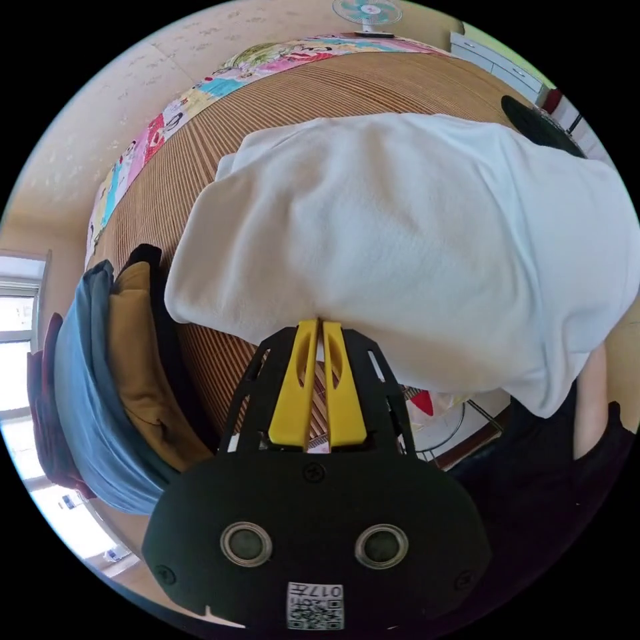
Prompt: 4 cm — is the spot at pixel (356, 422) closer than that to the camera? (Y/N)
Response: N.

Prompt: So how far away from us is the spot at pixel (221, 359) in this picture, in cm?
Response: 20.8 cm.

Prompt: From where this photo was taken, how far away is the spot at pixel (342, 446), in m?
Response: 0.059 m.

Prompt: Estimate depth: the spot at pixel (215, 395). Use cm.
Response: 21.2 cm.

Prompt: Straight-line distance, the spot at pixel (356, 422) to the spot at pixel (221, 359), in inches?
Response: 7.8 in.

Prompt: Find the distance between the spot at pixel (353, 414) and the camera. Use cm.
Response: 6.9 cm.

